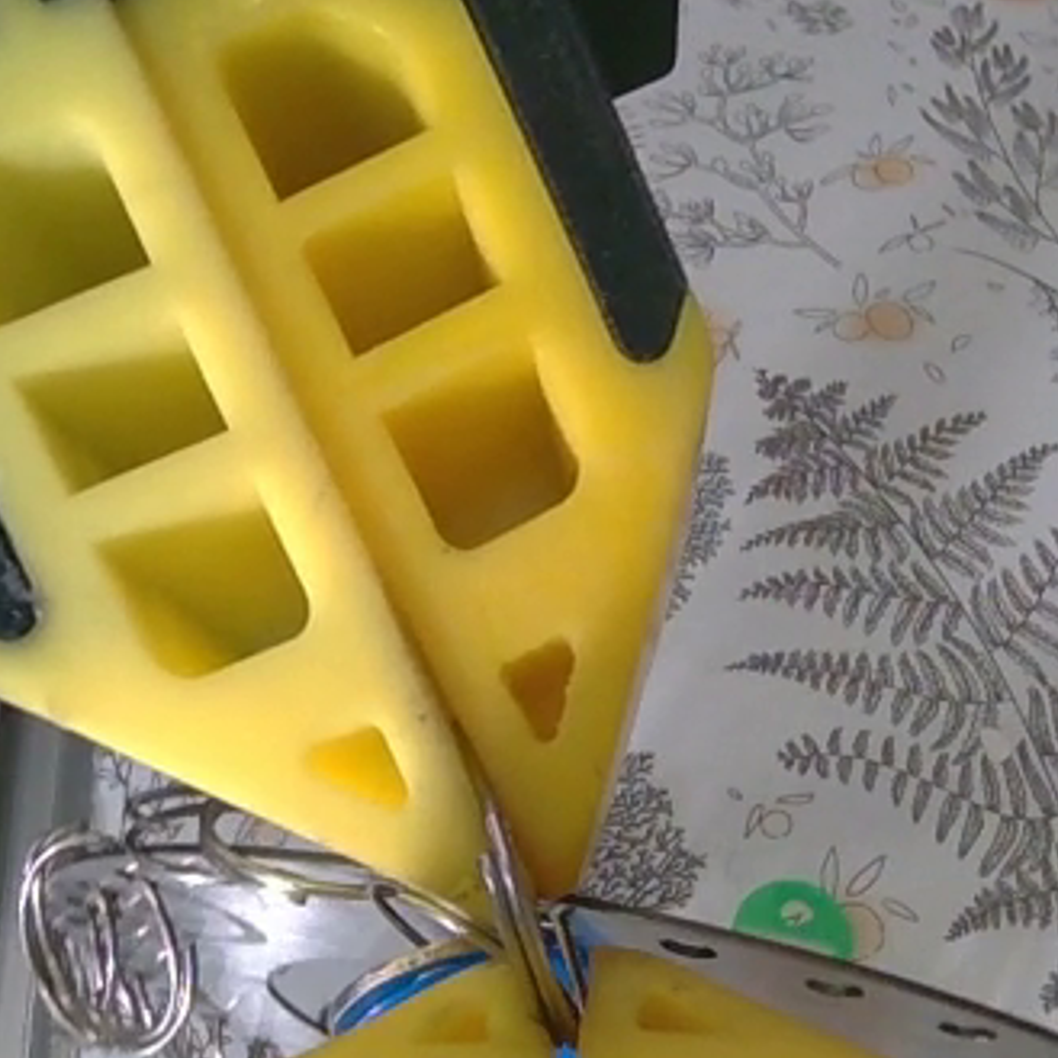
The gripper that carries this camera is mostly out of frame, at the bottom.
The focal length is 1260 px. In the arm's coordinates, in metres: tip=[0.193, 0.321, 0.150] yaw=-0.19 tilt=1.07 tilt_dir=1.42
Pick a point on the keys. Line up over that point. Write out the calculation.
Keys: pixel (532, 924)
Where the gripper would land: (562, 1024)
Error right in the image ≈ -0.001 m
Error up in the image ≈ 0.002 m
Image right, in the arm's axes = (cos(yaw), sin(yaw)) = (cos(-0.19), sin(-0.19)) = (0.982, -0.189)
Image up, in the arm's axes = (-sin(yaw), cos(yaw)) = (0.189, 0.982)
Move = error right × image right + error up × image up = -0.001 × (0.982, -0.189) + 0.002 × (0.189, 0.982) = (-0.001, 0.002) m
New position = tip + move = (0.193, 0.321) + (-0.001, 0.002) = (0.192, 0.323) m
Distance to move = √((-0.001)² + 0.002²) = 0.002 m
Lined up before moving (within 0.02 m)? 0.002 < 0.02, so yes
